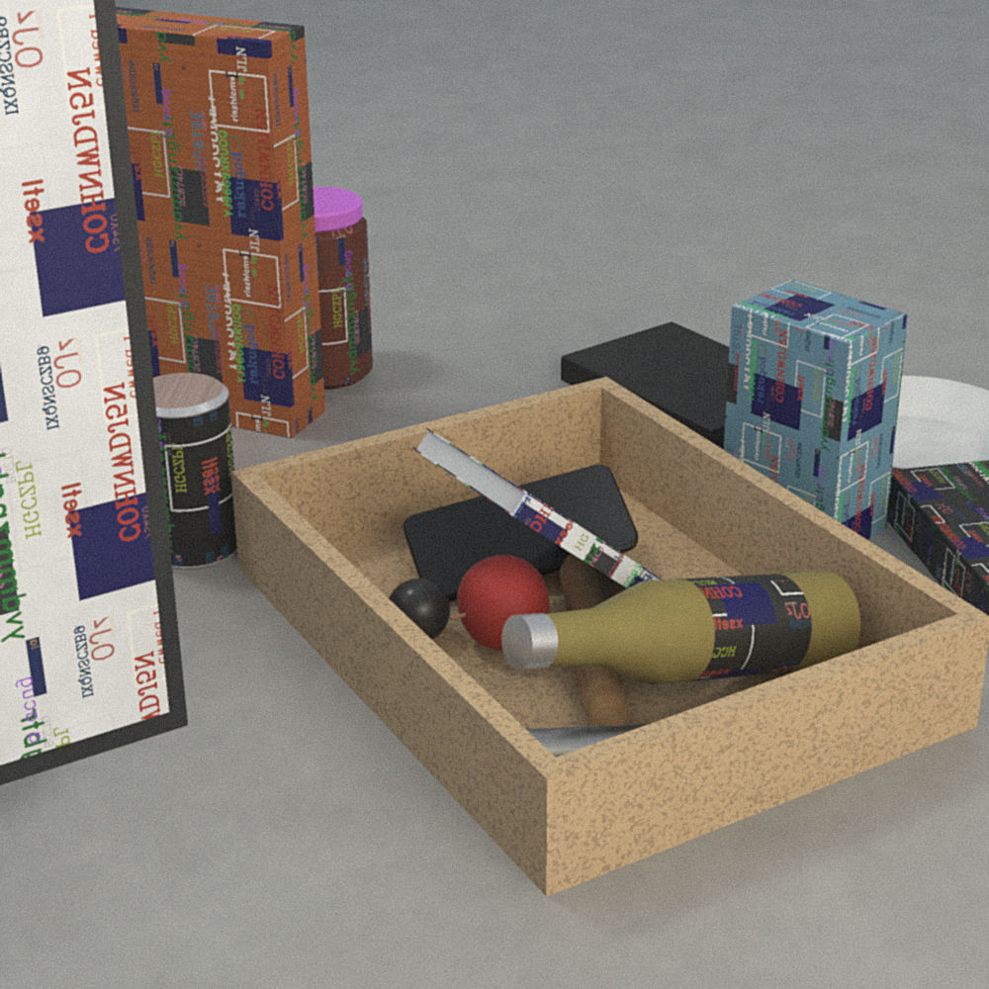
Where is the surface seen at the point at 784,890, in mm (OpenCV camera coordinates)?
(151, 206, 960)

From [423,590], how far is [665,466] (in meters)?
0.23

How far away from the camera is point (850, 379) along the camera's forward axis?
1.20m

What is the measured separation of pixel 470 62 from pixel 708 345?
1.05 m

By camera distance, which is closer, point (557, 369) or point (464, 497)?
point (464, 497)

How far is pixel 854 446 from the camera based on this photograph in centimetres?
123.6

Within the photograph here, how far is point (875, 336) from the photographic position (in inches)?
47.64

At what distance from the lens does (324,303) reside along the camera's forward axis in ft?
4.88

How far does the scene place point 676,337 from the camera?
1.56 m

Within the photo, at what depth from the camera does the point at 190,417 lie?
1208mm

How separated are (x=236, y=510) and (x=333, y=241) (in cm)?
31.5

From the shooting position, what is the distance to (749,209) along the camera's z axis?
76.00 inches

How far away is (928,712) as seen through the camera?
1.06 metres

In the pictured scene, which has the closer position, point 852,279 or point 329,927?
point 329,927

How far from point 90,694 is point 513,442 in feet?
1.75

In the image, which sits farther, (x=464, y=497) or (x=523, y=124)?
(x=523, y=124)

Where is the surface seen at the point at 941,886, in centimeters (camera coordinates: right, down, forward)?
(23.3, 20.5, 96.2)
